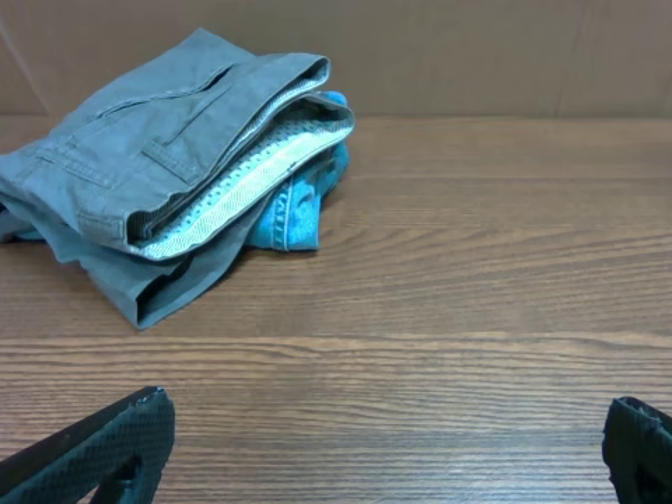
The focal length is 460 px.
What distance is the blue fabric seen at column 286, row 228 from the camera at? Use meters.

about 0.358 metres

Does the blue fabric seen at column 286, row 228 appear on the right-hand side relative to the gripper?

no

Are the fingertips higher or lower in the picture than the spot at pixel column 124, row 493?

higher

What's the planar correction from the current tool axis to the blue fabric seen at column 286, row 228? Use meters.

0.083 metres left, 0.068 metres down

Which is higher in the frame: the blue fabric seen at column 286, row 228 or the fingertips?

the blue fabric seen at column 286, row 228

